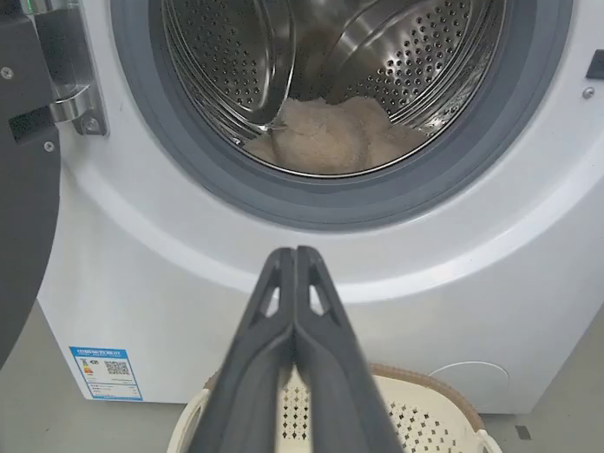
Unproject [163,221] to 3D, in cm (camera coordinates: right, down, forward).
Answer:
(-13.7, -0.4, 41.7)

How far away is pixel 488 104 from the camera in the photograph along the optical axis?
365mm

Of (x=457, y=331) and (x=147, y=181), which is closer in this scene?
(x=147, y=181)

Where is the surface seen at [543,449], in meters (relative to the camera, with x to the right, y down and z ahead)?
(0.327, 0.303, 0.555)

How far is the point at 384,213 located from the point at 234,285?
169 millimetres

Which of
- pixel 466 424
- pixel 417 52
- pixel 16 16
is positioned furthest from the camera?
pixel 417 52

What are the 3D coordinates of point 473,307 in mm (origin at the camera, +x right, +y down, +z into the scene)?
(180, 87, 444)

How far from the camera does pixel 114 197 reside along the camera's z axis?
0.398 metres

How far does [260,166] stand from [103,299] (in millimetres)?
222

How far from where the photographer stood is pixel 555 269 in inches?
16.19

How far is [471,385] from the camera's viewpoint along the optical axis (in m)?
0.525

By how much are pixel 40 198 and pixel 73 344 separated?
0.840 ft

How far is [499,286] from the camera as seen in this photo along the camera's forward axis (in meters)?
0.425

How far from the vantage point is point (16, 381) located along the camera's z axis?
0.620 metres

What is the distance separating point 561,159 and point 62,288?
50.3 cm

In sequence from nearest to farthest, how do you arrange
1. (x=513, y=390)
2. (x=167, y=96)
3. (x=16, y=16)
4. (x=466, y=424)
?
1. (x=16, y=16)
2. (x=167, y=96)
3. (x=466, y=424)
4. (x=513, y=390)

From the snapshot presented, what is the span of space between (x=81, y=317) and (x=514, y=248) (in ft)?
1.516

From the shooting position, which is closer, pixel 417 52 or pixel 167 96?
pixel 167 96

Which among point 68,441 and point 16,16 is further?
point 68,441

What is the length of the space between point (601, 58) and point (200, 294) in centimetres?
41.4

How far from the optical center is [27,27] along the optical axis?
27.2 centimetres

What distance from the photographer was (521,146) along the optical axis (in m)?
0.362

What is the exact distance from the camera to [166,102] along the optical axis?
0.349m
